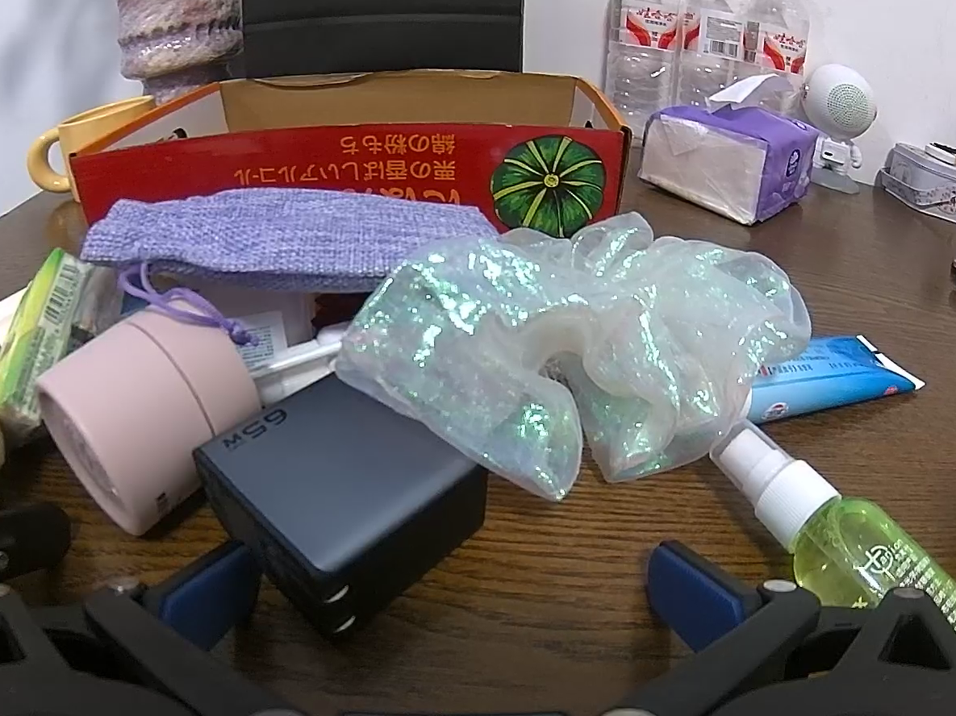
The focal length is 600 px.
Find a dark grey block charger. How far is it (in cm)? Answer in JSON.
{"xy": [343, 480], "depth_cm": 13.8}
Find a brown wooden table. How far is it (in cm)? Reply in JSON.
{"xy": [577, 552], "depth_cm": 16.0}
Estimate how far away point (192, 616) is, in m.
0.098
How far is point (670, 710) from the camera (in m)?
0.058
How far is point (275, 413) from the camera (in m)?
0.156
